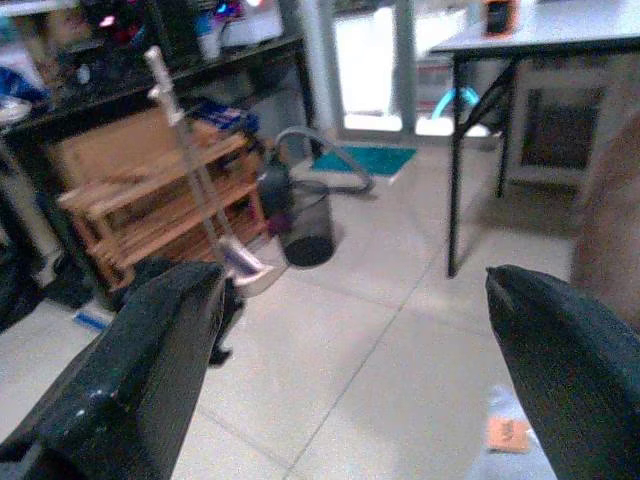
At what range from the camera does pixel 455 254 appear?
1.203 m

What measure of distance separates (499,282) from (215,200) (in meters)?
1.181

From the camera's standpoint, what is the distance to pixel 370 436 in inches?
35.44

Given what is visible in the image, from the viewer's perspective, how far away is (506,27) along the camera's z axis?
0.905 m

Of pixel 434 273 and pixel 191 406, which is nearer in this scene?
pixel 191 406

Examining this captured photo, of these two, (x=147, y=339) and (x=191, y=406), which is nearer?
(x=147, y=339)

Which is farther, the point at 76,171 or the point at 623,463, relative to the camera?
the point at 76,171

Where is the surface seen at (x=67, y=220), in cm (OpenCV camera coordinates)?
(-74.7, -5.9, 116.9)

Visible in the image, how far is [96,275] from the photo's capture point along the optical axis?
4.122ft

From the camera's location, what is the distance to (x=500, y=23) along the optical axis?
902 mm

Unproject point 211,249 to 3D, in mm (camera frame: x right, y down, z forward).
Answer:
(-374, 29, 1342)

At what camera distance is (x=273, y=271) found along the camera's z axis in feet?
4.428

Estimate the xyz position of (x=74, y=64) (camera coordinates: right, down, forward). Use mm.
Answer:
(-803, -566, 1289)

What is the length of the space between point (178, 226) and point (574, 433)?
1.272m

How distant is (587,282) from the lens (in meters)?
0.572

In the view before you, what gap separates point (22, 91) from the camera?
123.5cm

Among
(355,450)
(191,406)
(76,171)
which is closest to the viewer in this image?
(191,406)

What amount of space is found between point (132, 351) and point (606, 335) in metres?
0.077

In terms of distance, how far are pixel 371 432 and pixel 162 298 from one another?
940 mm

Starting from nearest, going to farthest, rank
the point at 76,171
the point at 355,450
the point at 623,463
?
the point at 623,463 < the point at 355,450 < the point at 76,171

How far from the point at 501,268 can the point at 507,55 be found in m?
0.928

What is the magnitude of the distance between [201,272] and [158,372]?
0.025 m

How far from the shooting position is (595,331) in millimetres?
68
